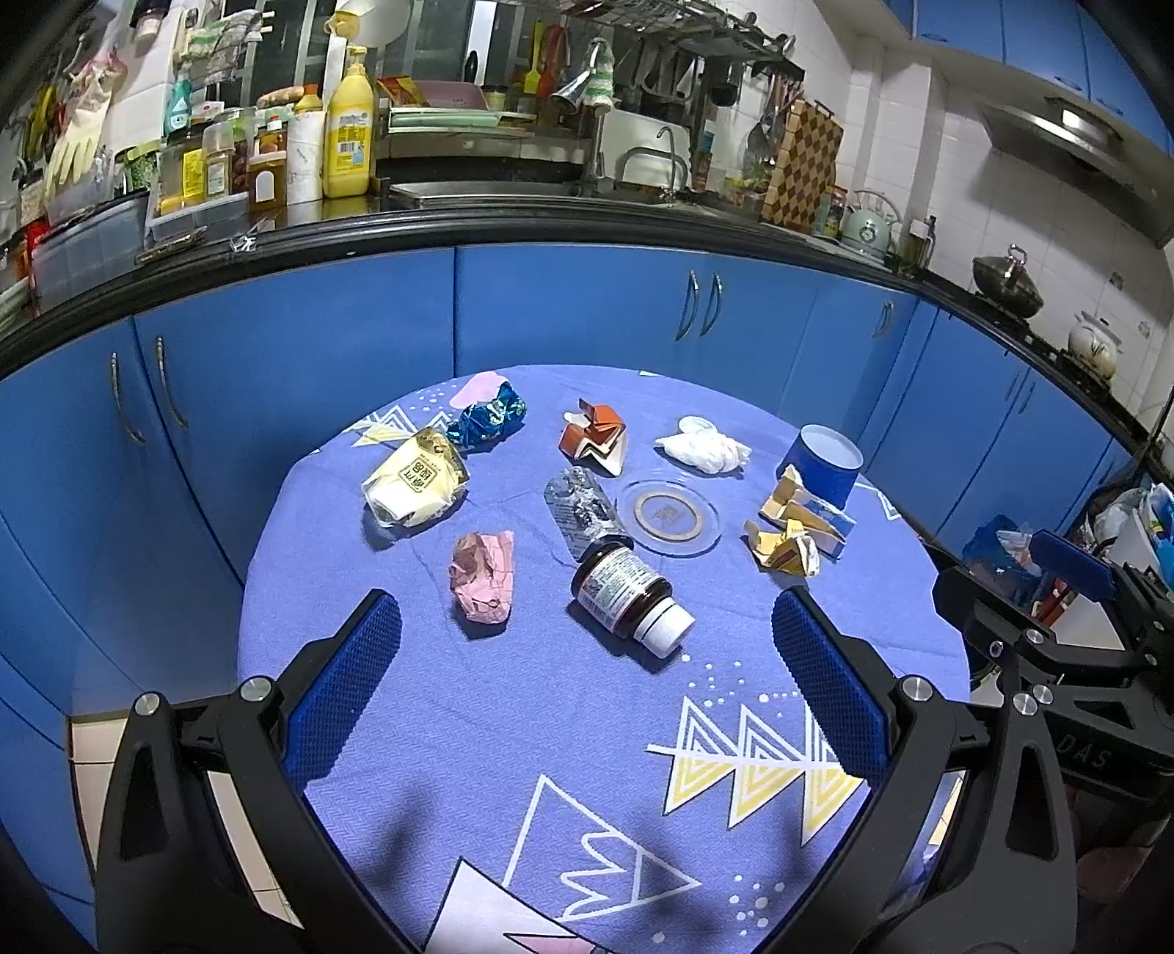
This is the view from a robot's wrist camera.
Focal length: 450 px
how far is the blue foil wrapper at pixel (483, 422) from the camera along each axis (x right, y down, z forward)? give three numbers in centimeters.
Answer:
-8.5, -4.2, 37.2
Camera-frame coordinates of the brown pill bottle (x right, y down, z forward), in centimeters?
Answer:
1.8, 6.3, 24.0
